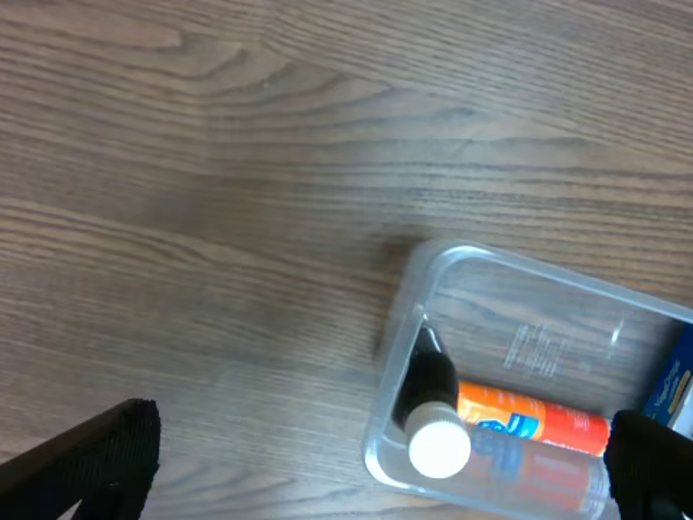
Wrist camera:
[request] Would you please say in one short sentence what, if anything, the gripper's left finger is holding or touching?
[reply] The left finger doesn't appear to be holding or touching any object.
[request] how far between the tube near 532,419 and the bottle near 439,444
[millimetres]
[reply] 124
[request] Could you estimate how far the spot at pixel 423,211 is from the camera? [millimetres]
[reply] 312
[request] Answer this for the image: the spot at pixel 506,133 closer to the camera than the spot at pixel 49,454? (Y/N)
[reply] N.
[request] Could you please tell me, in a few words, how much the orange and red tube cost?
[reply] Can't tell from the photo.
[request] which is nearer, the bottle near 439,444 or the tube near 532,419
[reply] bottle
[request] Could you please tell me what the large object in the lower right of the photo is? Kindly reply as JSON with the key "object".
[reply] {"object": "clear plastic container"}
